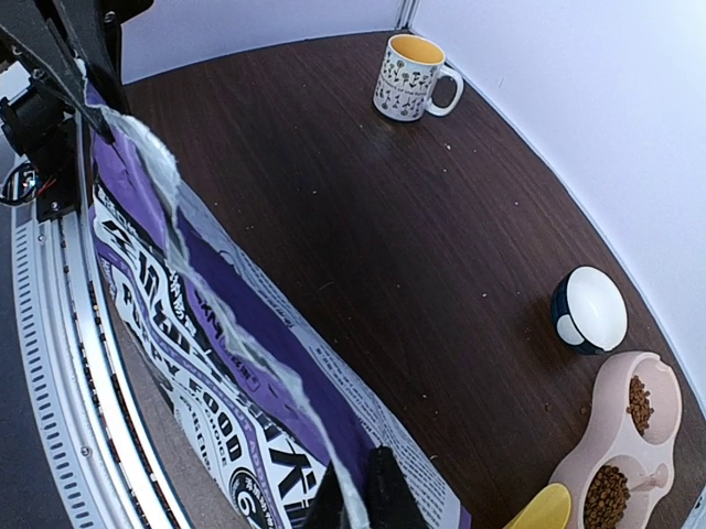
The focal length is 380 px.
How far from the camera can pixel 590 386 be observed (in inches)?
16.33

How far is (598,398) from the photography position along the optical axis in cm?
39.6

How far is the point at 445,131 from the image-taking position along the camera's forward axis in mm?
582

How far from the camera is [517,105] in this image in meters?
0.63

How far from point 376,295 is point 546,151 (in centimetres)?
45.3

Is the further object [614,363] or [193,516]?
[614,363]

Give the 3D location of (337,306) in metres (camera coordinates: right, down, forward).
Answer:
(-0.023, 0.049, 0.407)

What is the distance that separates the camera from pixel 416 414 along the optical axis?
1.202ft

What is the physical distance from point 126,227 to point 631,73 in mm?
647

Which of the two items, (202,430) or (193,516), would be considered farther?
(193,516)

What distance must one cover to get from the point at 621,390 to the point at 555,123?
0.46m

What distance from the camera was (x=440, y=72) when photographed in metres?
0.49

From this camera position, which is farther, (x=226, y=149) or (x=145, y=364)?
(x=226, y=149)

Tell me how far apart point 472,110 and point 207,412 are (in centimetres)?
64.1

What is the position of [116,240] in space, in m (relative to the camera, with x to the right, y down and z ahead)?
(-0.126, -0.011, 0.167)

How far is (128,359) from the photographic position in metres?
0.33

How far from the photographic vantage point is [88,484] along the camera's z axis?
0.26 metres

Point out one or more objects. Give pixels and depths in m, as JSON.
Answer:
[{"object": "pink bowl", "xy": [663, 440], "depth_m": 0.341}]
